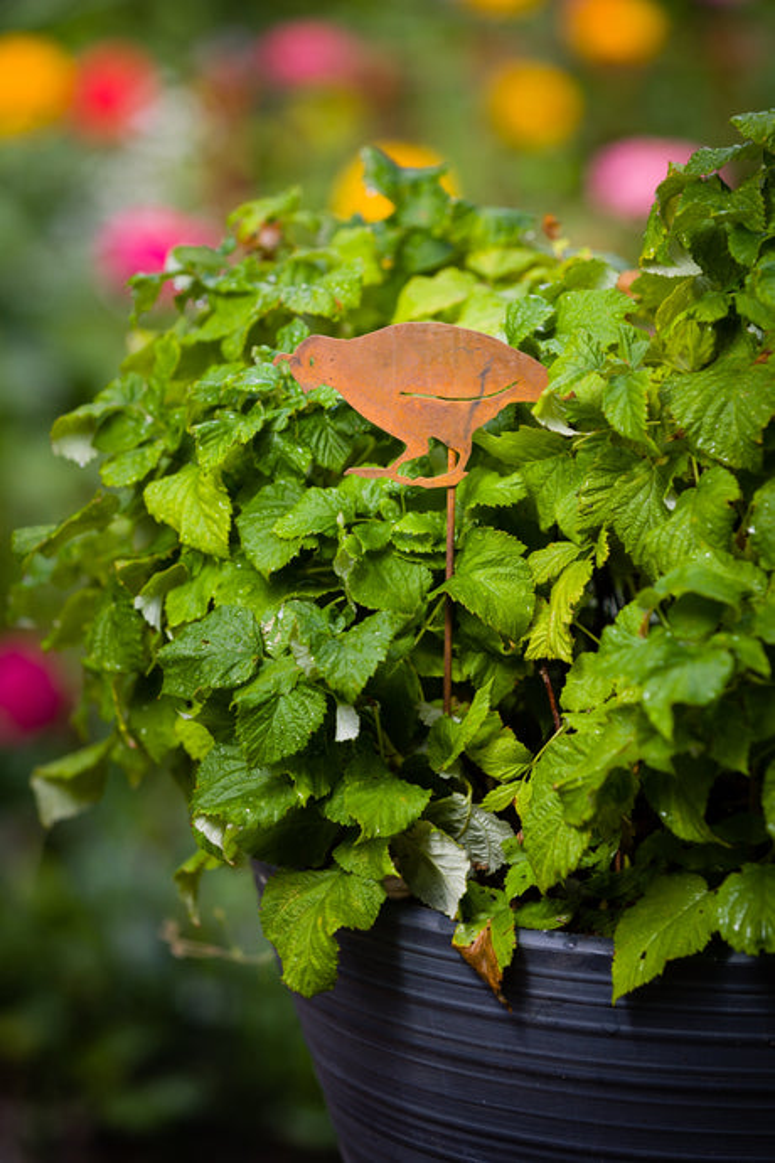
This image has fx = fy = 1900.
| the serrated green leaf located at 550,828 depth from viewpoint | 60.0 cm |
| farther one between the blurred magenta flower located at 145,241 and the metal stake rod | the blurred magenta flower |
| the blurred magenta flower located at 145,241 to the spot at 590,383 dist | 59.8 cm |
